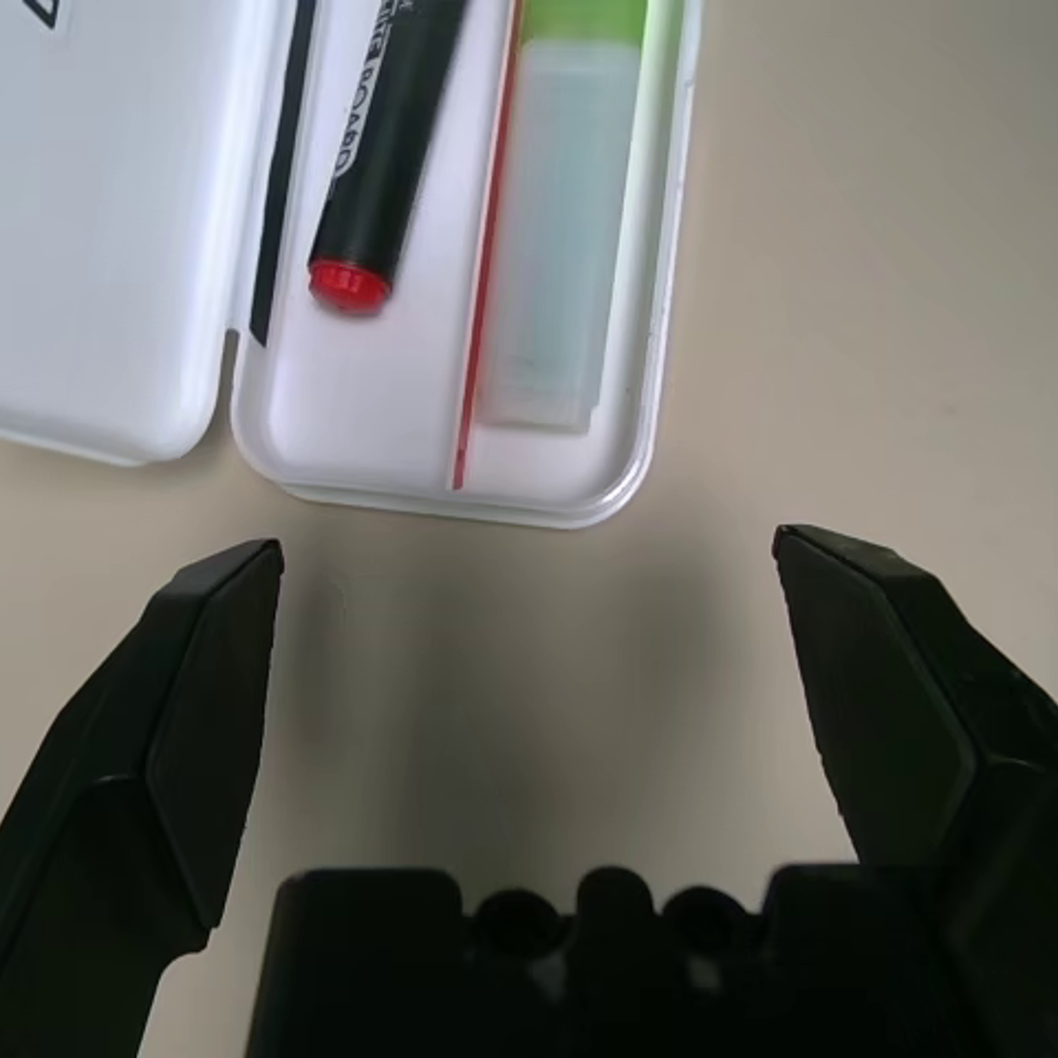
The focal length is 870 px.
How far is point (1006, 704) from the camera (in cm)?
7.7
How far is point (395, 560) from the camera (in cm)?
17.7
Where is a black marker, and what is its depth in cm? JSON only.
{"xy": [362, 232], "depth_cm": 17.1}
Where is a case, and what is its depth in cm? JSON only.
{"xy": [29, 203], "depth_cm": 14.5}
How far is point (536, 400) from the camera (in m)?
0.174
